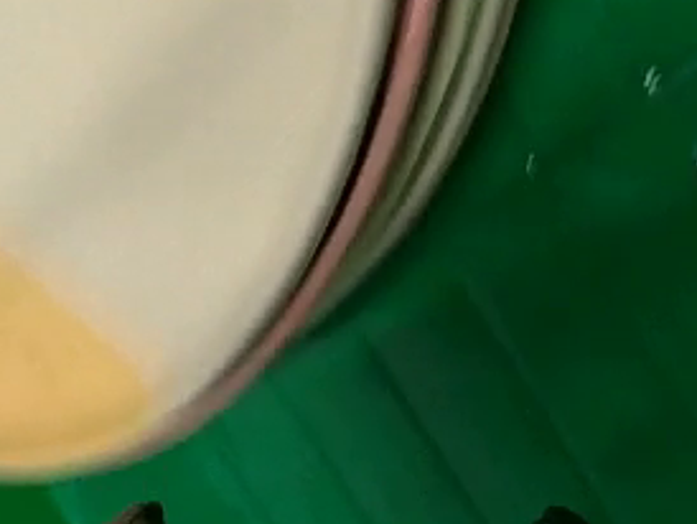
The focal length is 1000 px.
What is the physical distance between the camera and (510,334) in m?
0.192

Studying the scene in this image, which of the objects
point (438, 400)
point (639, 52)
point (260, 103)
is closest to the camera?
point (260, 103)

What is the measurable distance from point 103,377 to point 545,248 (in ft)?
0.270

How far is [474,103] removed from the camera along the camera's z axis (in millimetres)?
167

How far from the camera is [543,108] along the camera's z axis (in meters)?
0.181

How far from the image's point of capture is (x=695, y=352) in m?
0.176

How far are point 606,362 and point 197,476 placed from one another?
10.5 centimetres

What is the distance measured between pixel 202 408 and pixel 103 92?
0.166 feet

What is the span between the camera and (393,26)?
13.5cm

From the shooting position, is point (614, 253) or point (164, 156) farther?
point (614, 253)

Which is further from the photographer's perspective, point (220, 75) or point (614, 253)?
point (614, 253)

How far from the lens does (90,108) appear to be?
157mm

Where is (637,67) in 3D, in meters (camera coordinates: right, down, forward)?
(0.048, -0.032, 0.172)

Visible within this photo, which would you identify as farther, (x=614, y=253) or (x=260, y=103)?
(x=614, y=253)

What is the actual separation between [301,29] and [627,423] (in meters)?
0.097

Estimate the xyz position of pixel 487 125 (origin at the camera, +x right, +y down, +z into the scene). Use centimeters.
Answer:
(2.5, -2.4, 18.6)

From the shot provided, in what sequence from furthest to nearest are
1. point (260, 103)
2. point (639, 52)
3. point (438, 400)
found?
point (438, 400) → point (639, 52) → point (260, 103)

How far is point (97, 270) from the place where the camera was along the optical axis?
0.160 m

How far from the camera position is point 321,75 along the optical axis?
0.445 ft

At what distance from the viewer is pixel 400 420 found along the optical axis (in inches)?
8.20

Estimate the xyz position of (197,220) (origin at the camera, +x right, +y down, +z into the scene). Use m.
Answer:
(-0.022, -0.006, 0.149)

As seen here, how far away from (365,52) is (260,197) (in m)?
0.025
